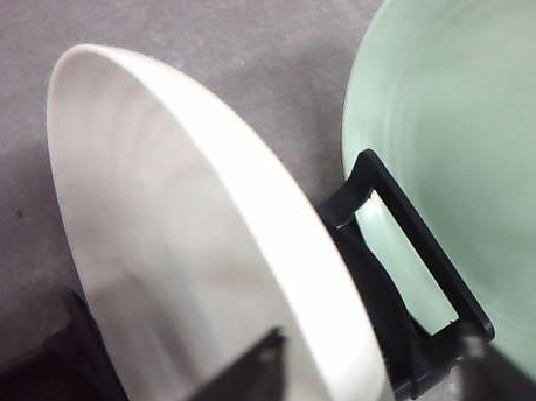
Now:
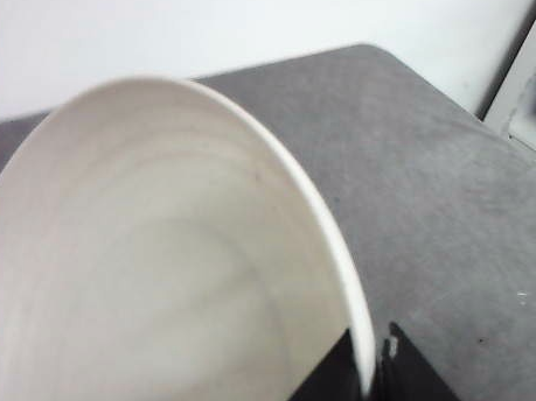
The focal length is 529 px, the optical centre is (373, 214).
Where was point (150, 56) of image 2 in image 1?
out of view
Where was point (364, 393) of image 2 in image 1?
on the gripper
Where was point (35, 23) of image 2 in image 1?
out of view
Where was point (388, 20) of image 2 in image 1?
out of view
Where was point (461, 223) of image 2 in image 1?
out of view
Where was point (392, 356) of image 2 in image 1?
on the gripper
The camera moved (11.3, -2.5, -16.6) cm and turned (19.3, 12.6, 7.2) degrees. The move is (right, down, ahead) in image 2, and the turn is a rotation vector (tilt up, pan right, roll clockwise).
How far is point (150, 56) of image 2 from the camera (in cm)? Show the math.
In image 1: out of view, so can't triangulate
Depth by eye ≈ 69.3 cm
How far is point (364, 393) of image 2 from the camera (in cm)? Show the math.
In image 1: it moves with the camera, so can't triangulate
Depth by eye ≈ 10.3 cm
